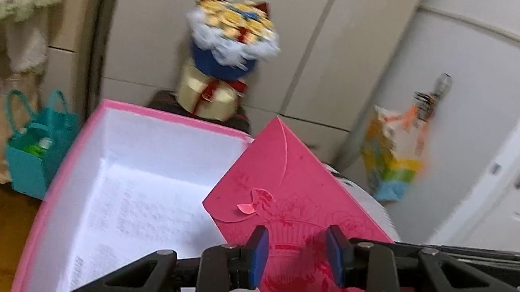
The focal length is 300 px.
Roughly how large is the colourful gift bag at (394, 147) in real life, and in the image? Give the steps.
Physical span ≈ 29.4 cm
Edge pixels: (394, 113), (394, 201)
Span in pixels = 201 − 113 = 88 px
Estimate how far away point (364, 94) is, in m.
1.209
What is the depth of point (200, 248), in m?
0.348
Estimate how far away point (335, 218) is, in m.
0.161
